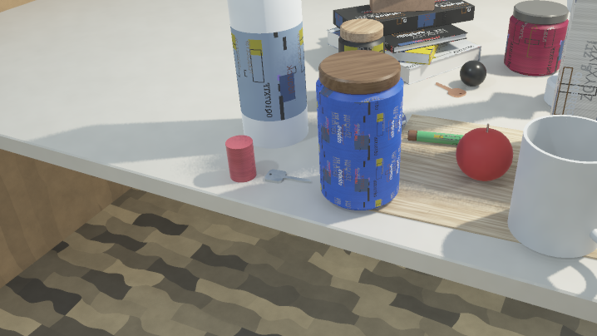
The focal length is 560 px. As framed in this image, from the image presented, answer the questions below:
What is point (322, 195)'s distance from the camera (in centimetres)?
63.5

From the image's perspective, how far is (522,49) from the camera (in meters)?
0.85

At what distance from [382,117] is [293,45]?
7.15 inches

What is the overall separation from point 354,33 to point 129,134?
1.112 ft

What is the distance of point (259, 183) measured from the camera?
0.66m

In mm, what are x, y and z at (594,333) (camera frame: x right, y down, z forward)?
(661, 371, 1235)

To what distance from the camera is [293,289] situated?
1412 mm

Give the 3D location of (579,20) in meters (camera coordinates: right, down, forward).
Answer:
(0.287, -0.151, 0.559)

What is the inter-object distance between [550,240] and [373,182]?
0.18 m

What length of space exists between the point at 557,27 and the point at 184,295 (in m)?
1.04

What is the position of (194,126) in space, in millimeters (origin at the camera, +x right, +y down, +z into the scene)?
(-147, -59, 791)

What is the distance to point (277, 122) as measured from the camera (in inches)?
27.82

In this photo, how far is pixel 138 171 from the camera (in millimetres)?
699

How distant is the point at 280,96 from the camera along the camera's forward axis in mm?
688

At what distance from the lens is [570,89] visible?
598 mm

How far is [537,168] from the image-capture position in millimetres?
494
